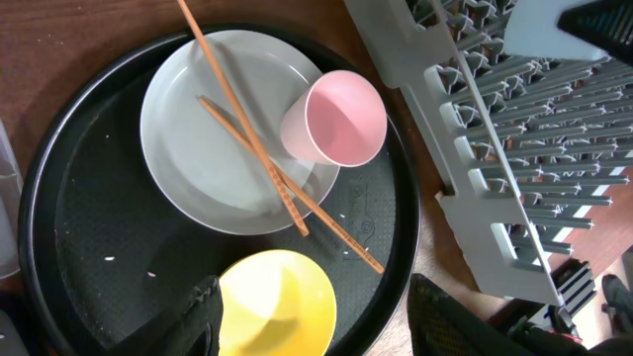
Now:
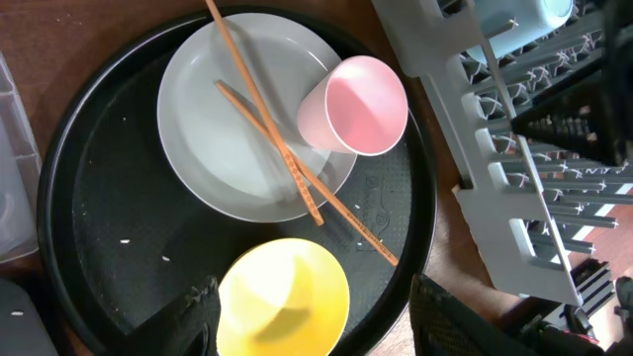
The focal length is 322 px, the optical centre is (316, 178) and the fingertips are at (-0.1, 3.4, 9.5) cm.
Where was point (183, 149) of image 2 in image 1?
[167, 164]
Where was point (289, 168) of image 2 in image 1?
[273, 180]
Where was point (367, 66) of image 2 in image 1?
[346, 80]
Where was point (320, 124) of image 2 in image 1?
[303, 137]
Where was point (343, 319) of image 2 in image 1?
[331, 329]
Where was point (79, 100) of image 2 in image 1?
[61, 118]
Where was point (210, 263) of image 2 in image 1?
[196, 277]
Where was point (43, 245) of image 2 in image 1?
[24, 266]
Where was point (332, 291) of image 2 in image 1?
[319, 301]
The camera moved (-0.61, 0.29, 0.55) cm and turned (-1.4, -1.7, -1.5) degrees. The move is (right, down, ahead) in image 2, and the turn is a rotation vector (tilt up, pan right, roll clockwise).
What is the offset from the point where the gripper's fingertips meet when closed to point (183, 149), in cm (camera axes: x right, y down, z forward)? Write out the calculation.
Match in image 1: (167, 164)
Lens distortion: small
With the camera's turn undone = (167, 164) rotated by (1.4, 1.7, 1.5) degrees = (179, 153)
Shift in x = 179 - 183 = -4 px, too small to triangulate
Estimated depth ~ 27.2 cm
Right of the camera = (x - centre x) * depth / focal length = (183 - 316) * 27.2 / 322 = -11.2 cm
Down from the camera = (y - centre y) * depth / focal length = (149 - 178) * 27.2 / 322 = -2.4 cm
Offset = (right, down, depth) - fingertips = (-11.2, -2.4, 27.2) - (-0.1, 3.4, 9.5) = (-11.1, -5.8, 17.7) cm
If I closed now, would that point be between the fingertips? no
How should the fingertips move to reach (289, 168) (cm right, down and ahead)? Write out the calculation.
Match in image 1: (273, 180)
Lens distortion: small
With the camera's turn undone = (273, 180) rotated by (1.4, 1.7, 1.5) degrees = (283, 171)
Shift in x = 283 - 289 = -6 px, too small to triangulate
Estimated depth ~ 28.8 cm
Right of the camera = (x - centre x) * depth / focal length = (289 - 316) * 28.8 / 322 = -2.4 cm
Down from the camera = (y - centre y) * depth / focal length = (168 - 178) * 28.8 / 322 = -0.9 cm
Offset = (right, down, depth) - fingertips = (-2.4, -0.9, 28.8) - (-0.1, 3.4, 9.5) = (-2.3, -4.3, 19.3) cm
If I closed now, would that point be between the fingertips? no
